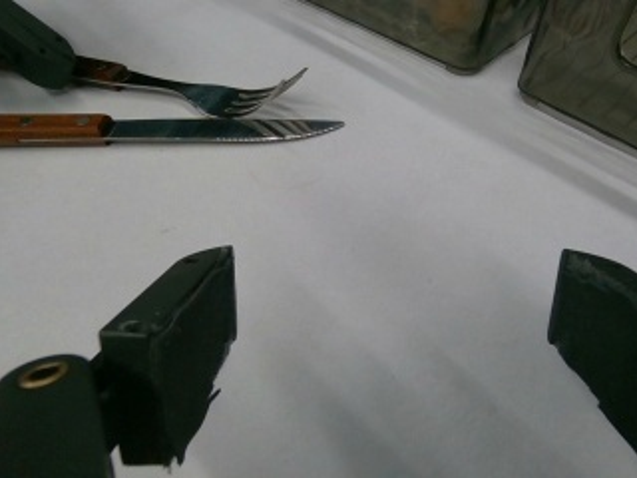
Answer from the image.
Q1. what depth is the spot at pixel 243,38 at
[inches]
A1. 9.9 inches

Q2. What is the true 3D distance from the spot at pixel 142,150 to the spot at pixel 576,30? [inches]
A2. 7.3 inches

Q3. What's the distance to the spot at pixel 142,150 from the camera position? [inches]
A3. 7.9 inches

